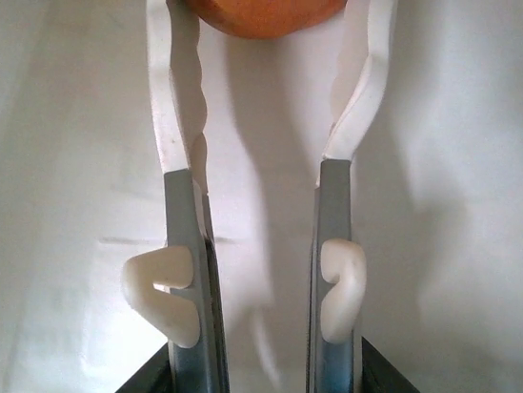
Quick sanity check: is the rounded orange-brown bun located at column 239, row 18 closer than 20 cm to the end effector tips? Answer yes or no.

Yes.

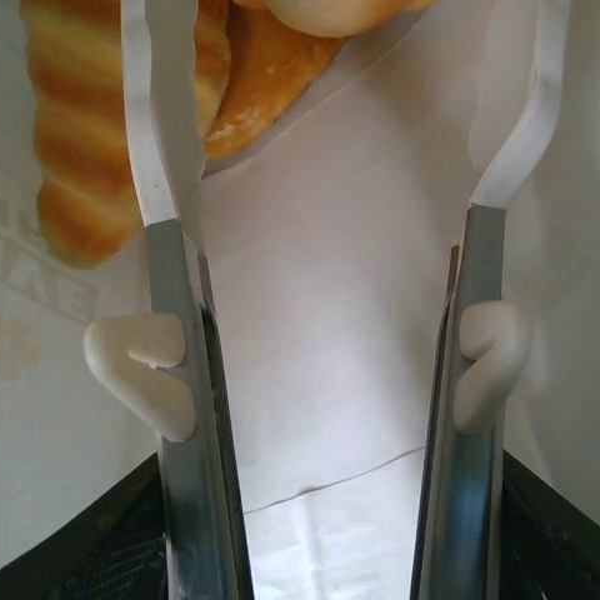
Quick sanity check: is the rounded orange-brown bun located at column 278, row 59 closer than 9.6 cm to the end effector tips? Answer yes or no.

No.

